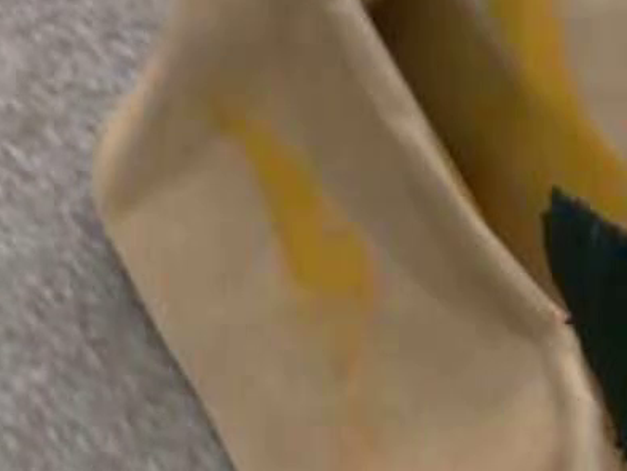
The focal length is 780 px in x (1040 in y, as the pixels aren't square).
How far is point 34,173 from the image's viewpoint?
17.2cm

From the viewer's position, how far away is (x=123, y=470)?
16.7 cm

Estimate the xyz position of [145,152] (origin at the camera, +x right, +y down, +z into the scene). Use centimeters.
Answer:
(-3.8, -1.4, 17.1)

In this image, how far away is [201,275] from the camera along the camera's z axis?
6.88 inches

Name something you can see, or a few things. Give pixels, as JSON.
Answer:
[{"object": "brown paper bag", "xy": [394, 332]}]

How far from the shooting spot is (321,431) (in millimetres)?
175

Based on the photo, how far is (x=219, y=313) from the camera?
17.6 centimetres

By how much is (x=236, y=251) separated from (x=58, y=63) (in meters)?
0.06

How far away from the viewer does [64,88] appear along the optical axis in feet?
0.58

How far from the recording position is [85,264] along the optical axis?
0.17 meters

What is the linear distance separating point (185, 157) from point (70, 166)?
2.9cm

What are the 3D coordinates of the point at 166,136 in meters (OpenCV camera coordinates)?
(-0.033, -0.016, 0.169)

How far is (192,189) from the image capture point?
17.2cm
